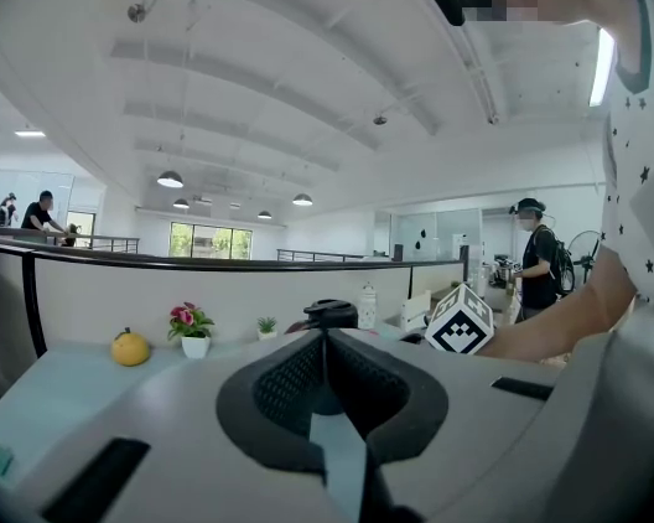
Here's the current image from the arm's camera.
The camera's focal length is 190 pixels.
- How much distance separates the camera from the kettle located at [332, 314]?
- About 0.33 m
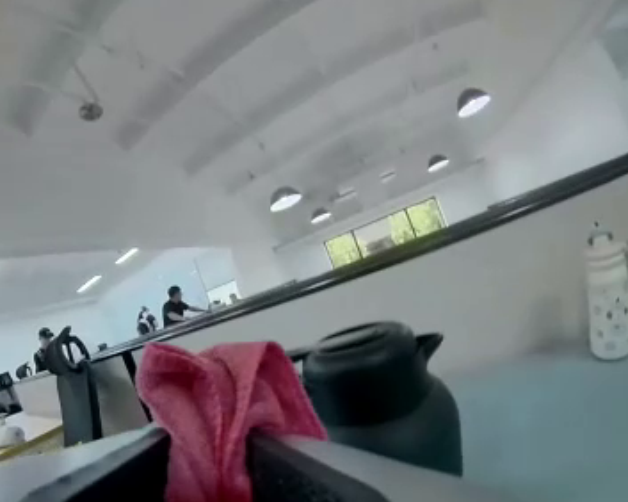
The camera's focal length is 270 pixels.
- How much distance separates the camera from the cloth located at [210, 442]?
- About 0.07 m
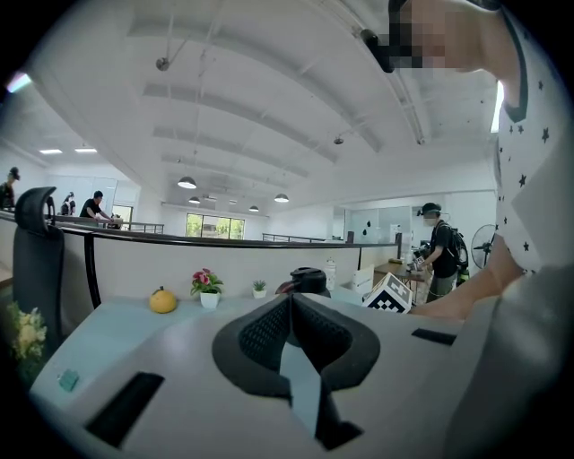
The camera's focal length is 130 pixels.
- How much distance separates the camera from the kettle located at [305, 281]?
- About 0.34 m
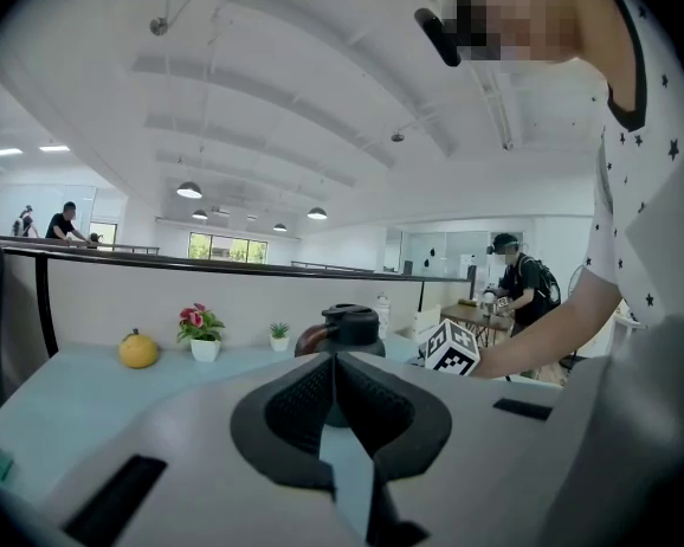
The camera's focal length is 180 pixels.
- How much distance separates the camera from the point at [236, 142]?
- About 2.94 m
